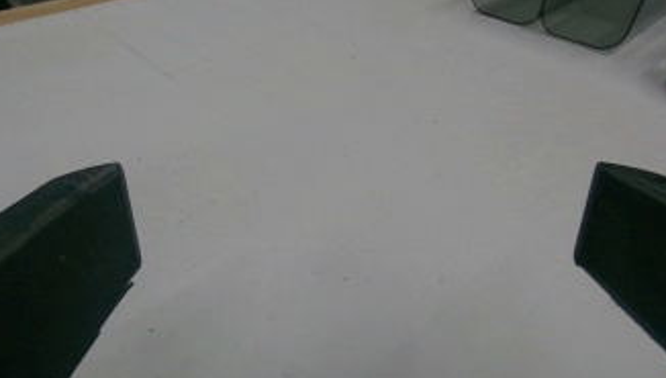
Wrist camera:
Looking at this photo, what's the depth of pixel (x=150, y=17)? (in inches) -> I'd say 14 inches.
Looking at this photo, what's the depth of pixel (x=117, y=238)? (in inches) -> I'd say 3 inches.
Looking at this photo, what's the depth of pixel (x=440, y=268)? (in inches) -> I'd say 6 inches.
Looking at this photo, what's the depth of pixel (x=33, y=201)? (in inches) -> I'd say 3 inches.
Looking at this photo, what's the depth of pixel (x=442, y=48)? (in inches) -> I'd say 12 inches.
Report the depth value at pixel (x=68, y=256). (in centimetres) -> 7 centimetres.
